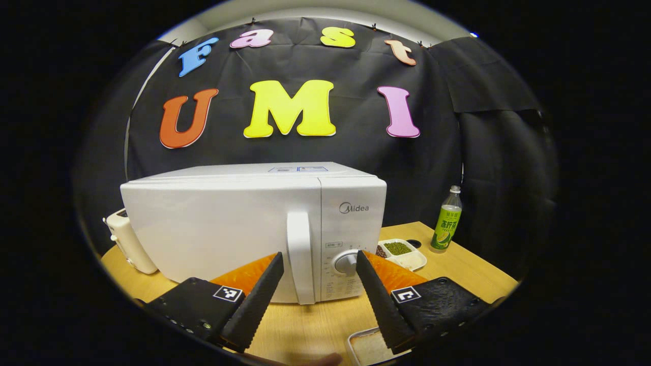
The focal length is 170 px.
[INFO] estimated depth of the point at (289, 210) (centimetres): 15
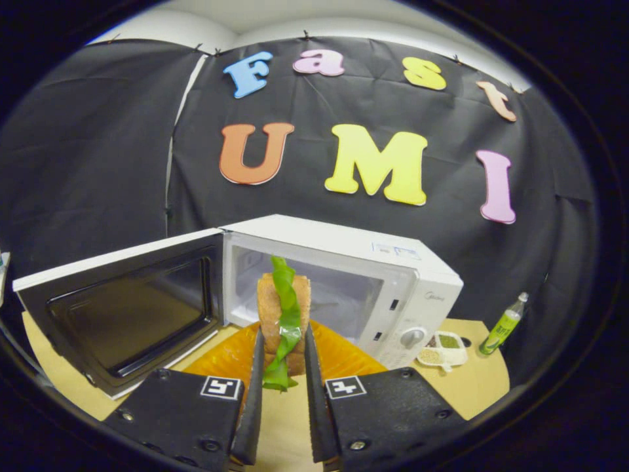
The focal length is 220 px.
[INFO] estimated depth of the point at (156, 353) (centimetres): 22
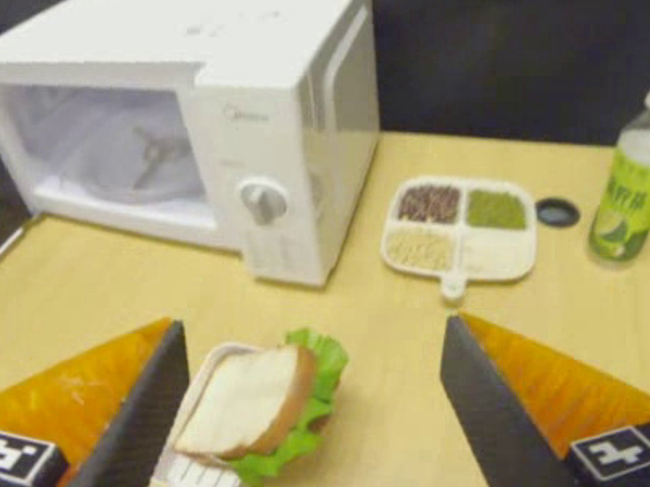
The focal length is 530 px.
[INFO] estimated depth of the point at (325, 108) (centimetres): 42
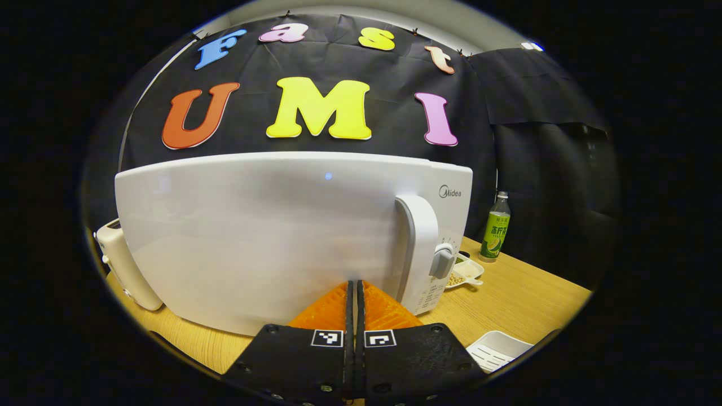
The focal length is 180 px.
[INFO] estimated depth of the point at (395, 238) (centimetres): 14
